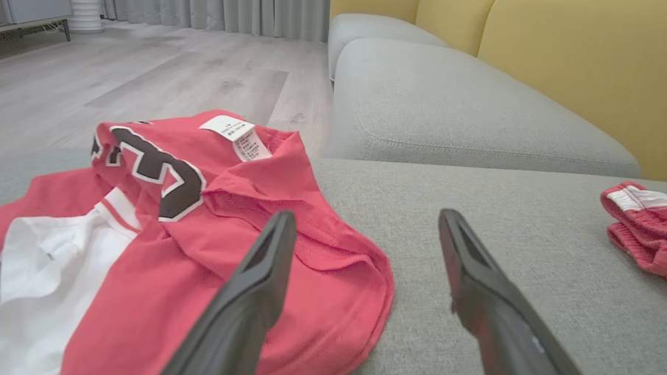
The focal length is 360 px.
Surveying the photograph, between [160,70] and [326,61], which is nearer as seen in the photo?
[160,70]

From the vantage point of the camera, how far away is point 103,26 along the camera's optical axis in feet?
10.055

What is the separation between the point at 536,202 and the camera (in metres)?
0.329

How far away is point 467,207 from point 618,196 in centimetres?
11.5

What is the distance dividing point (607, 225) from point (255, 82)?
193.7cm

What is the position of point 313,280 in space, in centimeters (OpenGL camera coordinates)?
(-1.1, -5.4, -21.0)

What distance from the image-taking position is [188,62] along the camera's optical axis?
2.271 m

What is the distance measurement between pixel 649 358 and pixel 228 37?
350.2 centimetres

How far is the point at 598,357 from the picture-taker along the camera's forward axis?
181 millimetres

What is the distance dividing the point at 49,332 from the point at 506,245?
0.278 m

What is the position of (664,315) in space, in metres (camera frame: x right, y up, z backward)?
(0.214, -0.083, -0.207)

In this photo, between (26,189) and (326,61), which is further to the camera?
(326,61)

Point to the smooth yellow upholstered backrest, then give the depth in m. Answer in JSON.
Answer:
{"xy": [628, 60], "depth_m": 0.726}

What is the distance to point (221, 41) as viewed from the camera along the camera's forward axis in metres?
2.995

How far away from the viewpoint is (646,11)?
0.698 meters

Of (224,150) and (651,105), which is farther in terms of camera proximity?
(651,105)

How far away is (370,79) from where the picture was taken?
0.838 metres

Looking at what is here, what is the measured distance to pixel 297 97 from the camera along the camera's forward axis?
72.28 inches
